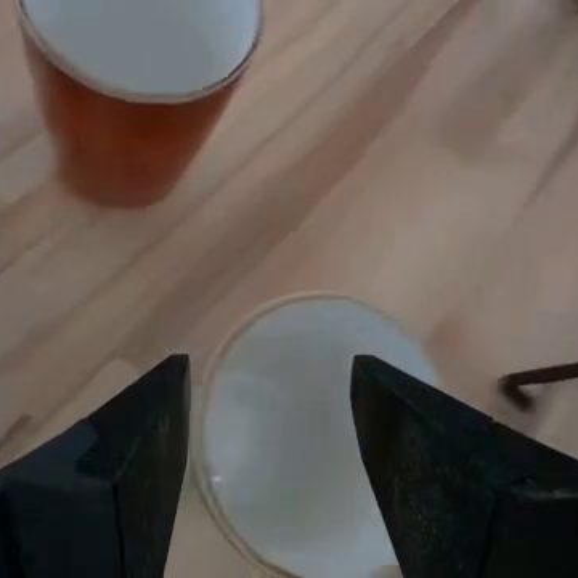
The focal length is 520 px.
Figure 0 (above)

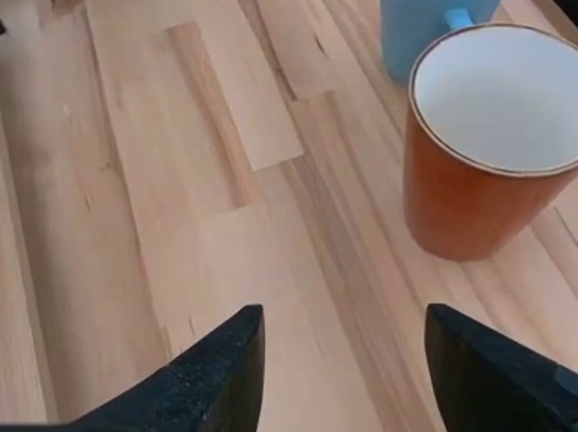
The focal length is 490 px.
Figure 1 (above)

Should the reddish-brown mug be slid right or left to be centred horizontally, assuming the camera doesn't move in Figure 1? left
